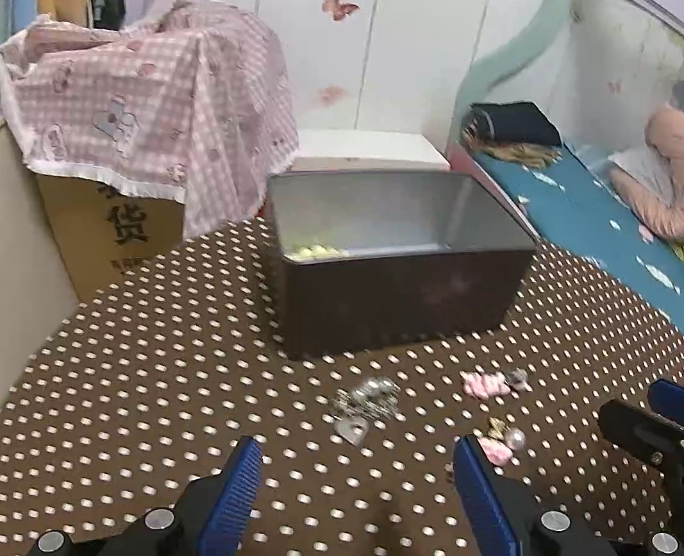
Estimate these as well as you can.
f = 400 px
**distance camera the point at (438, 528)**
14.6 centimetres.

**In this photo, does the point at (602, 348) lie less than 50 centimetres from the point the shot was taken from? True or false?**
True.

**Camera-to-point at (365, 176) range?**
25.5 centimetres.

**Which is at less depth: the point at (170, 50) or the point at (315, 212)?**
The point at (315, 212).

**Let me know whether the point at (547, 32) is farther from the camera than 210 centimetres. True or false?**
False.

**What distance is there between the point at (438, 528) and the point at (315, 212)?**
20.3 centimetres.

**Work out how far the point at (456, 31) is from the camera's viewpoint.**
123.6 centimetres.

